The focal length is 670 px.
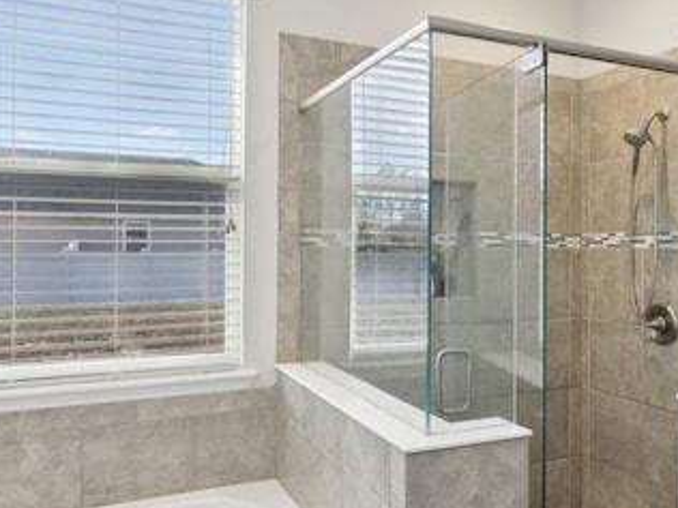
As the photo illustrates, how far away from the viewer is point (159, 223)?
2570 mm

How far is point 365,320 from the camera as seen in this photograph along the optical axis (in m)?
2.20

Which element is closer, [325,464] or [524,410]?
[524,410]

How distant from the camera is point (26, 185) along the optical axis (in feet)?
7.90

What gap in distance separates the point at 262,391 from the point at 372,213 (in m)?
0.94

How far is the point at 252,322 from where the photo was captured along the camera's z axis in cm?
266

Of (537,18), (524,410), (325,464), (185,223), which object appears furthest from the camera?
(537,18)

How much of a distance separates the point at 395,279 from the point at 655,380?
1.39 metres

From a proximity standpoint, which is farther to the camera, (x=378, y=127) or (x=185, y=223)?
(x=185, y=223)

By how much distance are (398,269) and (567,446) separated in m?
1.65

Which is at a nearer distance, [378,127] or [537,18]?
[378,127]

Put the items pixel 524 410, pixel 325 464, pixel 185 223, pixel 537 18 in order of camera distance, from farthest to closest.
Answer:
pixel 537 18 → pixel 185 223 → pixel 325 464 → pixel 524 410

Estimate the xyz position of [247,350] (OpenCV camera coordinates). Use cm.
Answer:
(-34, 37, 265)

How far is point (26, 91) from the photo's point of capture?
2390 mm

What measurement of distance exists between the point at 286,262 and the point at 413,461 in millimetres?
1200

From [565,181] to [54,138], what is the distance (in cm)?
213

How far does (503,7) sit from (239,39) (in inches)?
49.3

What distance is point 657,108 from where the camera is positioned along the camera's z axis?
2572 millimetres

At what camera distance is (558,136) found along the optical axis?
10.0ft

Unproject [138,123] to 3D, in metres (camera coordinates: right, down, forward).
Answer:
(-0.72, -0.48, 2.53)

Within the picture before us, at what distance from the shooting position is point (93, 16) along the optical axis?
96.9 inches

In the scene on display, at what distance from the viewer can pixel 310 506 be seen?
7.64ft

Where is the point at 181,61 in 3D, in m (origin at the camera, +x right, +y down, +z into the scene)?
(-0.58, -0.72, 2.57)
